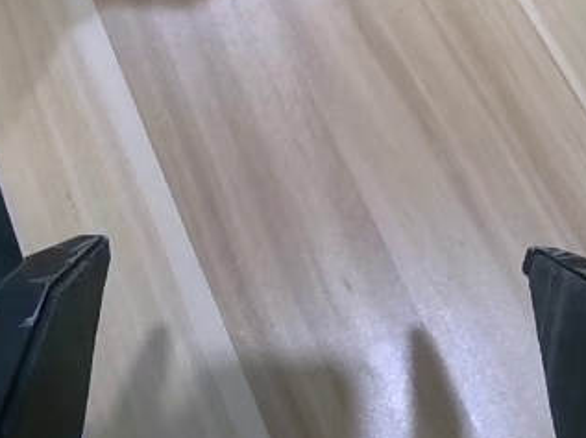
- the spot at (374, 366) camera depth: 221 mm
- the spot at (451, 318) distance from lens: 224 mm
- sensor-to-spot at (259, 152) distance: 243 mm
